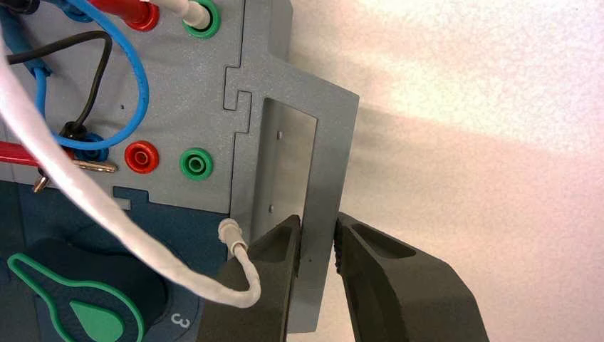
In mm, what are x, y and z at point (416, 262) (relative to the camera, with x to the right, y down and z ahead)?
(32, 26, 84)

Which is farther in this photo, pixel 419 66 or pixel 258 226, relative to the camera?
pixel 419 66

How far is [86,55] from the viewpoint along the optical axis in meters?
0.120

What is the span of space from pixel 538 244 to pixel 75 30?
30.3 cm

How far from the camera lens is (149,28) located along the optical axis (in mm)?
115

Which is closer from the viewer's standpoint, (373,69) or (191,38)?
(191,38)

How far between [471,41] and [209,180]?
17.6cm

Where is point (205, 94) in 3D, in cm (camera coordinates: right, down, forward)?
(-3.8, -3.0, 12.2)

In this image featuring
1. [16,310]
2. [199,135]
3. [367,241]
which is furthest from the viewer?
[16,310]

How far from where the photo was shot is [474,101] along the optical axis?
0.195 m

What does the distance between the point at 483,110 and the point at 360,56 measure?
0.088 meters

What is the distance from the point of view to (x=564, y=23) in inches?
7.07

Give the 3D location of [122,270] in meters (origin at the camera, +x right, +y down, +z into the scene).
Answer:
(-0.081, 0.046, 0.137)

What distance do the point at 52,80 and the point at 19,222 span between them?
0.075 m

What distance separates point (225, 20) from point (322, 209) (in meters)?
0.086

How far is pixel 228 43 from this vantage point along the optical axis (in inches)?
4.59

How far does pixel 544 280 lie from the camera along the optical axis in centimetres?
22.8

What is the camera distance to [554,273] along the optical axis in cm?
22.7

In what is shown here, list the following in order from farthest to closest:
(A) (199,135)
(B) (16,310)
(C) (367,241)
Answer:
(B) (16,310)
(A) (199,135)
(C) (367,241)

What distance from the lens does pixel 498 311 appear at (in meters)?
0.238

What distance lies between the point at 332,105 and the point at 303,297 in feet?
0.304

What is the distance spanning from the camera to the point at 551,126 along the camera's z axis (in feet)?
0.645

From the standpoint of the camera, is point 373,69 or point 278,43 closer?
point 278,43
